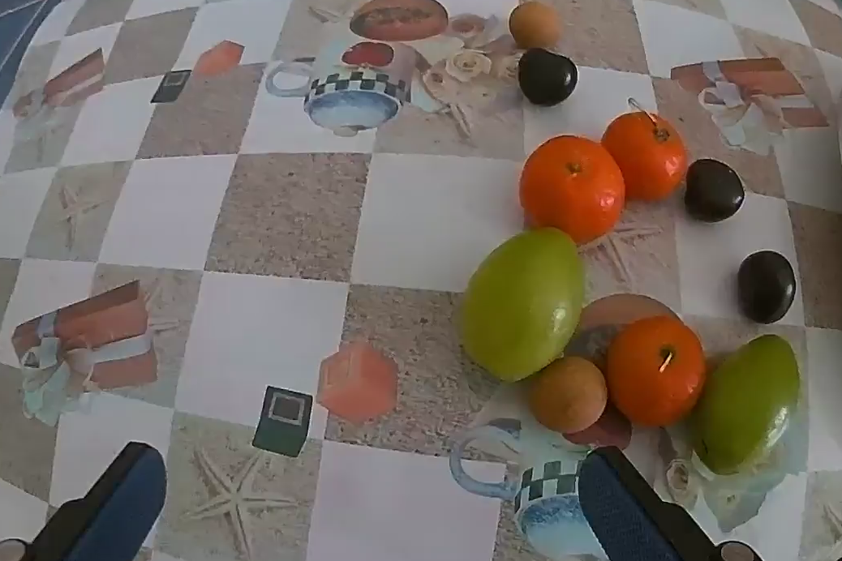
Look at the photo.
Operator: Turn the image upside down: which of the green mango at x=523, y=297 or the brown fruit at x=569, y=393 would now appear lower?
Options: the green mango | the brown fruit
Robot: the green mango
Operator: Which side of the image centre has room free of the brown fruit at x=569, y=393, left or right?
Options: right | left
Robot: left
